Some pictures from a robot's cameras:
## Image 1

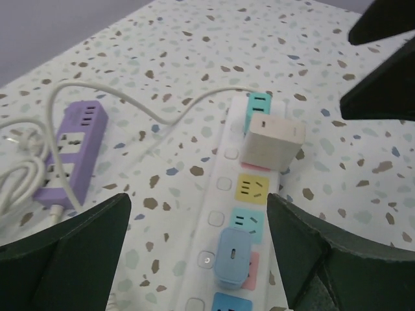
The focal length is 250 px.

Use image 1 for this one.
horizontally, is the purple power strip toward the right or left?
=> left
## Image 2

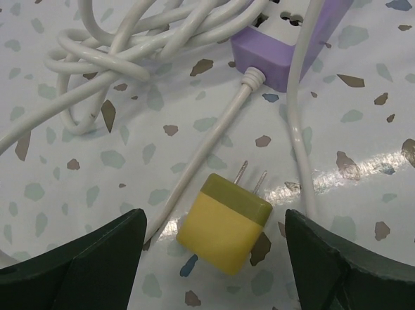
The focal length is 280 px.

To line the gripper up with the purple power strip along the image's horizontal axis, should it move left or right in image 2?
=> right
